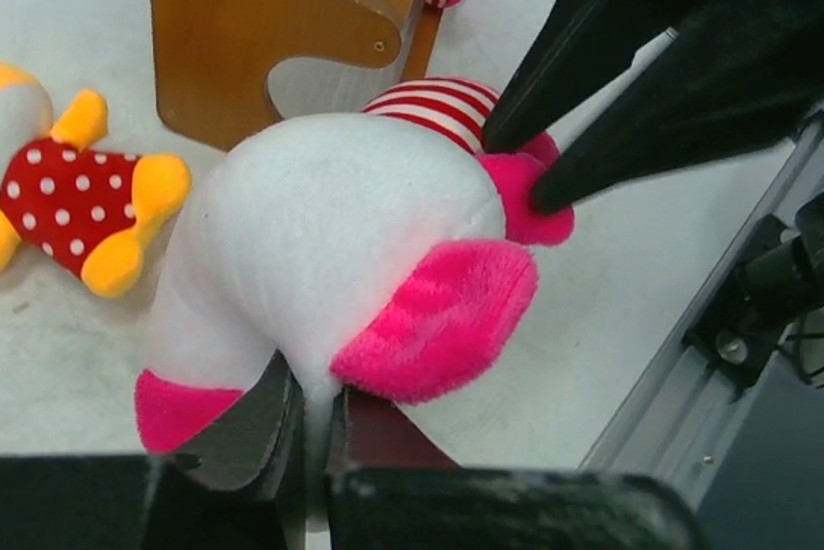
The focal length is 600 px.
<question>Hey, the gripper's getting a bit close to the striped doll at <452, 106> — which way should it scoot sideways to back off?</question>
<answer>left</answer>
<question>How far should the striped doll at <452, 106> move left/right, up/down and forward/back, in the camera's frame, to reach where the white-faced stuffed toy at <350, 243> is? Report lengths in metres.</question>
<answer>left by 0.034 m / down by 0.052 m / back by 0.085 m</answer>
